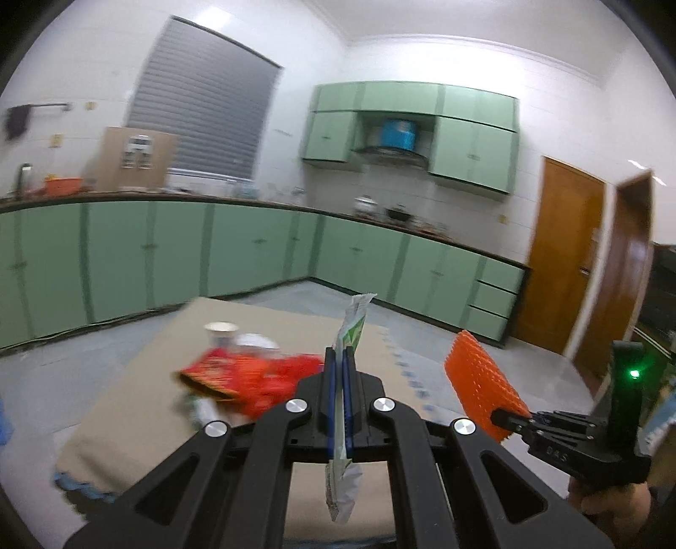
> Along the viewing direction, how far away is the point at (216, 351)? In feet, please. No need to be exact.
1 ft
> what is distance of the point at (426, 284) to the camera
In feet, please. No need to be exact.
7 ft
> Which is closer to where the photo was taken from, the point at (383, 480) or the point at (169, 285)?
The point at (383, 480)
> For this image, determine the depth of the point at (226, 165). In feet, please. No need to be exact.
7 ft
